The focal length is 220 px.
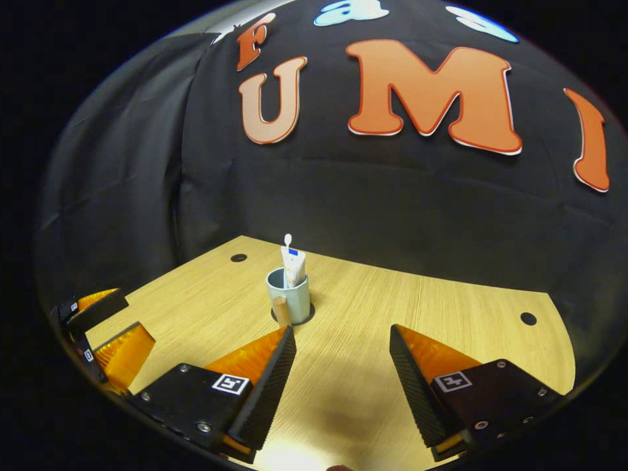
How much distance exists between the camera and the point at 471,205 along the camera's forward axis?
0.990 ft

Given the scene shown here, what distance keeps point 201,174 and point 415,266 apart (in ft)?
2.618

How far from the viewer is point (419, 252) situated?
418 millimetres

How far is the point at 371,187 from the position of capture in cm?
39.8

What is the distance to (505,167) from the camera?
224mm

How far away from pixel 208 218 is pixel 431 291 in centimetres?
82.2

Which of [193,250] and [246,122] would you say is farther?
[193,250]

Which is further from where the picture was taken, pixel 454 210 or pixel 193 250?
pixel 193 250

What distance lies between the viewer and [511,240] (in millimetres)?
277

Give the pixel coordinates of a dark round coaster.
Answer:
(312, 313)

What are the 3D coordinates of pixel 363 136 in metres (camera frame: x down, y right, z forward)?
(-0.213, 0.087, 0.346)

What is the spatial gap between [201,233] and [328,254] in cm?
55.6

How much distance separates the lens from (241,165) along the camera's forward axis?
561mm

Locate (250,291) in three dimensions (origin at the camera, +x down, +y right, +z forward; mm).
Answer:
(165, -170, 520)

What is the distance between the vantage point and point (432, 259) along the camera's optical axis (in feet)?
1.341

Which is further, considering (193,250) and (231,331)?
(193,250)

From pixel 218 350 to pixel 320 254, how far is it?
0.387m

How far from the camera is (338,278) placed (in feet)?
1.690
